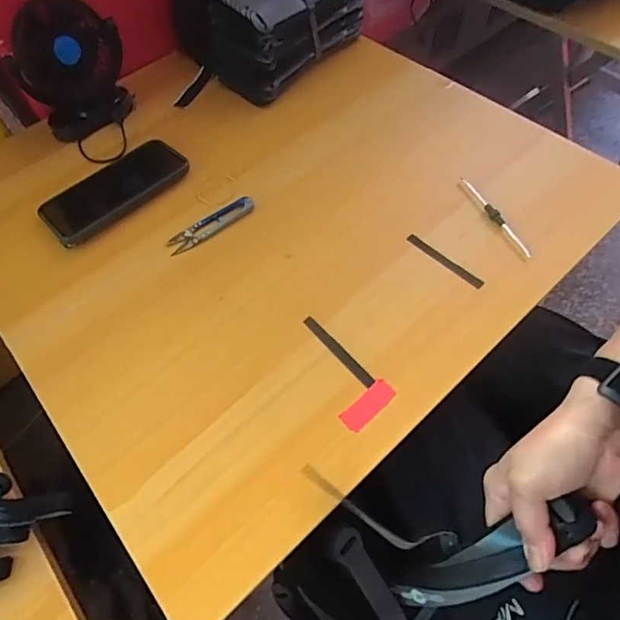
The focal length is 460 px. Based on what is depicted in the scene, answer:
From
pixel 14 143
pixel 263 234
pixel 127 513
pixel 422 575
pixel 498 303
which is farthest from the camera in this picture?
pixel 14 143

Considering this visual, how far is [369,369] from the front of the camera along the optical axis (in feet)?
1.307

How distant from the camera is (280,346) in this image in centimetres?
41.3

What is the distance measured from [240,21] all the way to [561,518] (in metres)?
0.572

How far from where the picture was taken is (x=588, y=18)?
0.732 meters

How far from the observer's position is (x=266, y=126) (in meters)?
0.556

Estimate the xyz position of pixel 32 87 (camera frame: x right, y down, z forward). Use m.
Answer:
(-0.324, -0.259, 0.508)

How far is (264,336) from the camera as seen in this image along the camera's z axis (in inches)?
16.43

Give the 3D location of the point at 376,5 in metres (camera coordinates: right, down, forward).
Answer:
(0.134, -0.617, 0.918)

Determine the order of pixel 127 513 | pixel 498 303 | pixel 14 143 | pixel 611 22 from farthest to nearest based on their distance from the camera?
1. pixel 611 22
2. pixel 14 143
3. pixel 498 303
4. pixel 127 513

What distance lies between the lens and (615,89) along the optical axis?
1281 millimetres

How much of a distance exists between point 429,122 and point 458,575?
1.541 ft

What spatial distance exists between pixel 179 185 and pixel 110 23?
8.25 inches

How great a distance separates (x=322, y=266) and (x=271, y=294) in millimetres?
60

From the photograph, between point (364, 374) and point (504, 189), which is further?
point (504, 189)

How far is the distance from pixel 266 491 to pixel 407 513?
0.422 ft

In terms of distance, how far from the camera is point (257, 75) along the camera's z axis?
55.5 cm

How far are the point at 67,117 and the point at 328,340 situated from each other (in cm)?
44.0

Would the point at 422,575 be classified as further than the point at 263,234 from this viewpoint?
No

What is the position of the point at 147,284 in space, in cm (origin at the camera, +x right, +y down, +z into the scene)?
(-16.5, -2.6, 45.1)

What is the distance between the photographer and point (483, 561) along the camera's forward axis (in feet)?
1.176

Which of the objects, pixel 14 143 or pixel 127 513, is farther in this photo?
pixel 14 143

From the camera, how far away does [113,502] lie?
34.9cm
